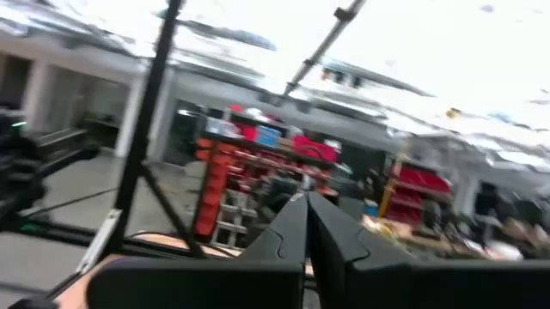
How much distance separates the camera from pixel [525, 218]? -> 416 centimeters or so.
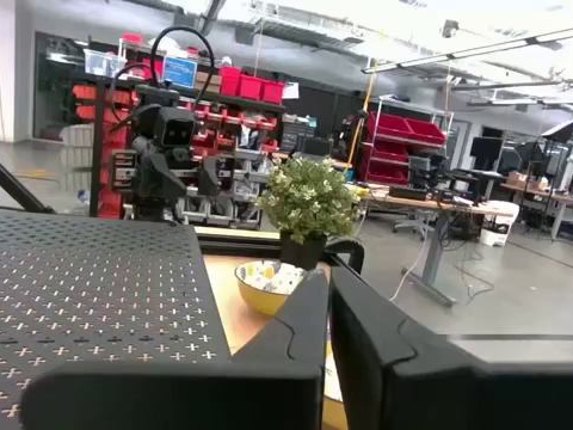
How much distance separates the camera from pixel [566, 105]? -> 526 centimeters or so.
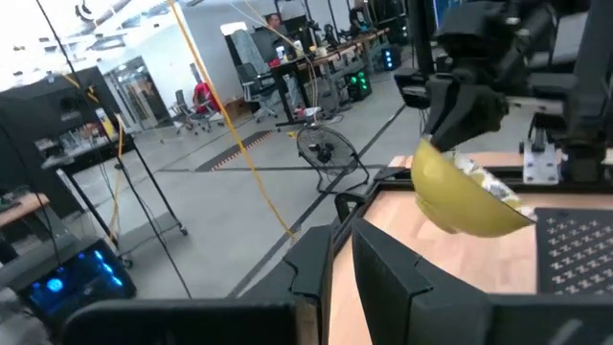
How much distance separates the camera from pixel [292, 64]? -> 417 centimeters or so.
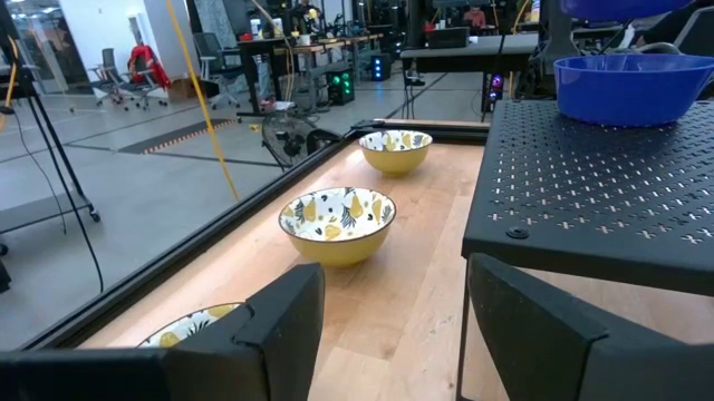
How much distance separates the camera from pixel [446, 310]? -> 32 centimeters or so.
